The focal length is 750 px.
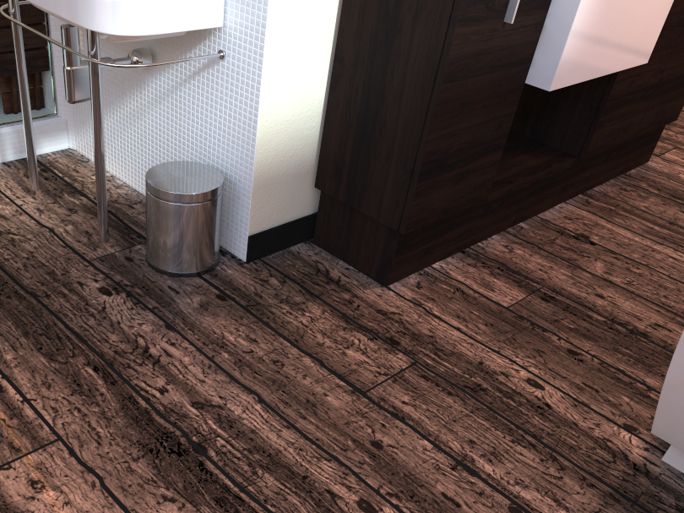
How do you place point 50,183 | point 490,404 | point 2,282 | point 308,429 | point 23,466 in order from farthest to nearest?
point 50,183 → point 2,282 → point 490,404 → point 308,429 → point 23,466

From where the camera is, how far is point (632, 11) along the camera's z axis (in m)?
2.24

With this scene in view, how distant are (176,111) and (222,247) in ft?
1.42

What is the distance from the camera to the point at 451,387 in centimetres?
190

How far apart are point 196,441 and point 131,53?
1184mm

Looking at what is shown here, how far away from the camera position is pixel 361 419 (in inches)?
69.1

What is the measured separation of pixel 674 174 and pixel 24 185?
8.74ft

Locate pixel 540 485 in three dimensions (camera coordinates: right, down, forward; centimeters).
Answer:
(44, 51, 166)

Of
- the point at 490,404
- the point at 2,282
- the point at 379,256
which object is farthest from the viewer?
the point at 379,256

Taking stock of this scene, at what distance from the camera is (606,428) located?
72.9 inches

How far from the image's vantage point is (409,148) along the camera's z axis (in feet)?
6.54

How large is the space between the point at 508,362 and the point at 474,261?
51cm

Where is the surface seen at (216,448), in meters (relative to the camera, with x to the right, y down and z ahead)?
(-0.27, 0.42, 1.62)

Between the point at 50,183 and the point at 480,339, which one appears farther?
the point at 50,183

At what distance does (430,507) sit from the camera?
1566mm

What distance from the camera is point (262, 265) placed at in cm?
227

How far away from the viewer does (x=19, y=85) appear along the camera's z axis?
2200 millimetres

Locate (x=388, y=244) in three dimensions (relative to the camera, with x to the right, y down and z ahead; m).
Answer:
(0.13, -0.03, 2.19)

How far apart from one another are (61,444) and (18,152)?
1.45 meters

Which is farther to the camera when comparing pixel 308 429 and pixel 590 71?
pixel 590 71

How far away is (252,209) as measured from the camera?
2.17 meters

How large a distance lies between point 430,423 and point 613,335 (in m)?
0.73

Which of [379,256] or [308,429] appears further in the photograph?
[379,256]
